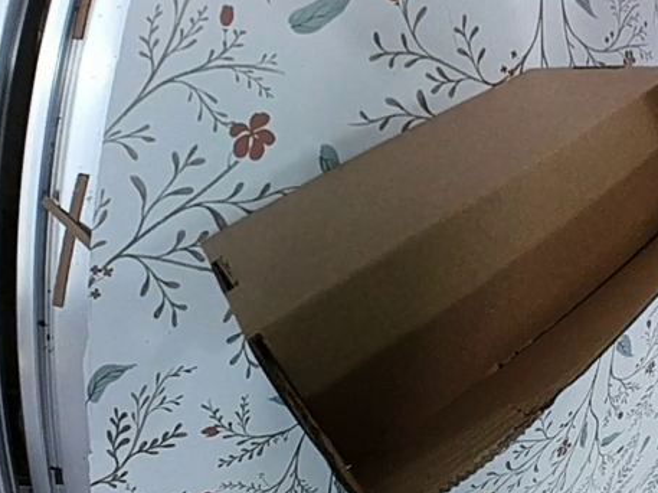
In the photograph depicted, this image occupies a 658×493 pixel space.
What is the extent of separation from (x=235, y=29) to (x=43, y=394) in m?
0.19

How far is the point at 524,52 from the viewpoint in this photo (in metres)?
0.22

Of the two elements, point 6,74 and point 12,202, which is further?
point 12,202

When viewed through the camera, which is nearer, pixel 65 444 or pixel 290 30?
pixel 290 30

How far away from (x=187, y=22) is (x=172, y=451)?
7.44 inches

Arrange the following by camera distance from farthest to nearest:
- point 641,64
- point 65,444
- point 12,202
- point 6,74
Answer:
point 641,64
point 65,444
point 12,202
point 6,74

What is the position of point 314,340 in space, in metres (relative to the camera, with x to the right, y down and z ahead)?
(-0.003, 0.022, 0.116)

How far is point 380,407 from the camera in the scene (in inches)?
4.85

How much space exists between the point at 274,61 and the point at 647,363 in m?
0.36

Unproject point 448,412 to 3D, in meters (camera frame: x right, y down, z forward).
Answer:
(0.032, 0.045, 0.125)

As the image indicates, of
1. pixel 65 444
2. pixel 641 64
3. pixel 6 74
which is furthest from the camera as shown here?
pixel 641 64

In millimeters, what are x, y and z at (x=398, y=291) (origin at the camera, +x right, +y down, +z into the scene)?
(17, 11, 120)

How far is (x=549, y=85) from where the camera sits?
0.18 m

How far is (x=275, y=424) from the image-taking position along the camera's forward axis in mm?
229

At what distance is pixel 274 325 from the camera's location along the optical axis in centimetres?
11.2

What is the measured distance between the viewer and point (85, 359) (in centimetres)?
18.8

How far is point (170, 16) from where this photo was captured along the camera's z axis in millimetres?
165

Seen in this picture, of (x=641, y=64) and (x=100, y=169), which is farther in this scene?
(x=641, y=64)

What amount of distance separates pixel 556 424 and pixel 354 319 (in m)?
0.27

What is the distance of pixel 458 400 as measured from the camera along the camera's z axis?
0.13 m

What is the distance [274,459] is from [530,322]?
0.519 ft

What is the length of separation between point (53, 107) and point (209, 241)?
0.09m

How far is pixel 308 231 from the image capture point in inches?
5.94
